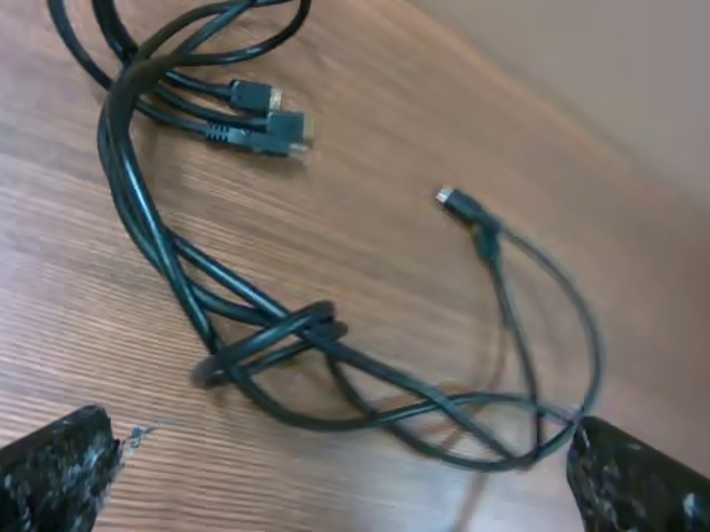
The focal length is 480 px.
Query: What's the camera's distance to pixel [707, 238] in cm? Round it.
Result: It's 51 centimeters away.
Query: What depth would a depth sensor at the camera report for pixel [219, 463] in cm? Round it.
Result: Its depth is about 20 centimeters.
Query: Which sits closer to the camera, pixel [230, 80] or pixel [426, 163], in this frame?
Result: Looks like pixel [230, 80].
